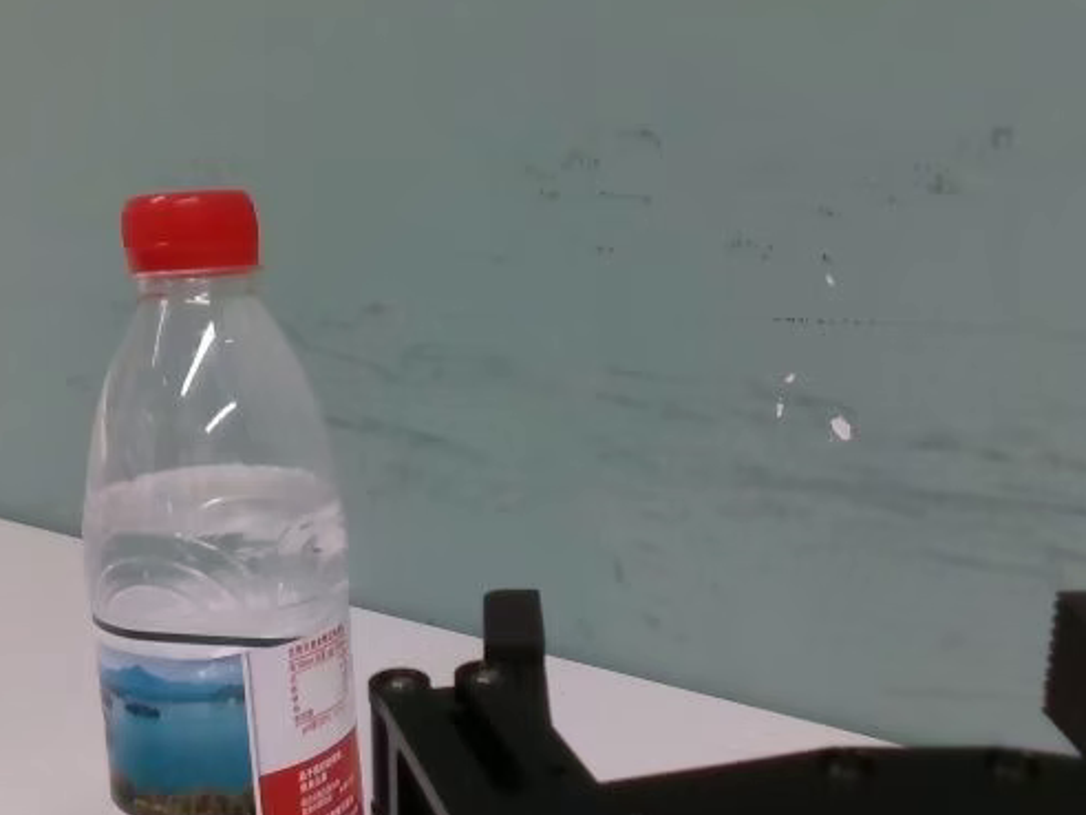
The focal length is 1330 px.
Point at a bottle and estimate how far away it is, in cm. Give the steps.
Position in the image: (213, 517)
Edges: (88, 576), (345, 559)
Span in the image = √((345 − 88)² + (576 − 559)²) = 258 px
Real span ≈ 6.1 cm
Depth = focal length × real span / span in the image = 1330 × 6.1 / 258 = 31.4 cm
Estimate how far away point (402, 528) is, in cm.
68.9
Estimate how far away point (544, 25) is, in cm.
57.7
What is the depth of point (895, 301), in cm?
50.1
